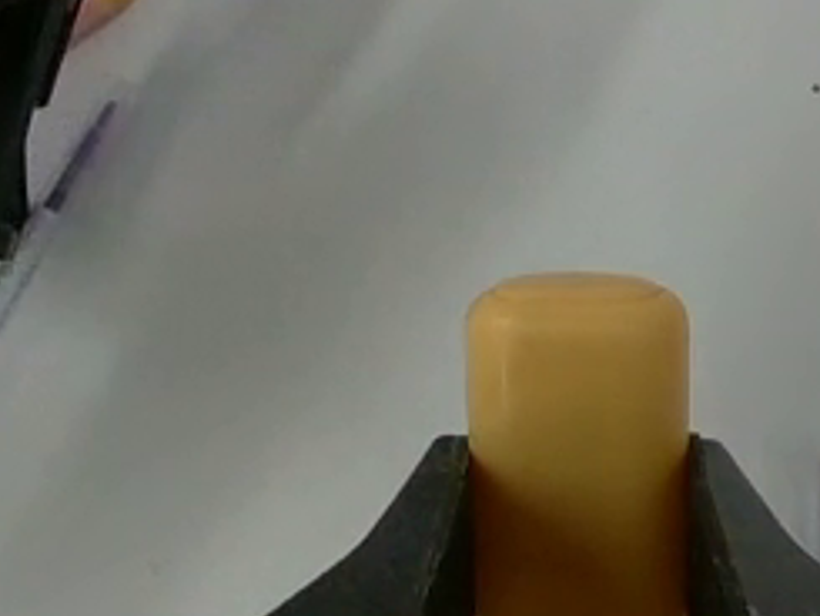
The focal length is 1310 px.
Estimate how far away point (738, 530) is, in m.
0.115
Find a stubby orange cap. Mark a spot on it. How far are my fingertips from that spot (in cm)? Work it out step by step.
Where the fingertips would meet: pixel (579, 477), depth ≈ 14.9 cm
Stubby orange cap: pixel (577, 366), depth ≈ 13.2 cm
Ahead = object depth − fingertip depth = 13.2 − 14.9 = -1.7 cm
Right of the fingertips ≈ 0.0 cm
Down from the fingertips ≈ -1.3 cm
Straight-line distance = √(ahead² + right² + down²) = √((-1.7)² + 0.0² + (-1.3)²) = 2.1 cm
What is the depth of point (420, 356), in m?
0.401
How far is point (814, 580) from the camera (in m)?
0.103
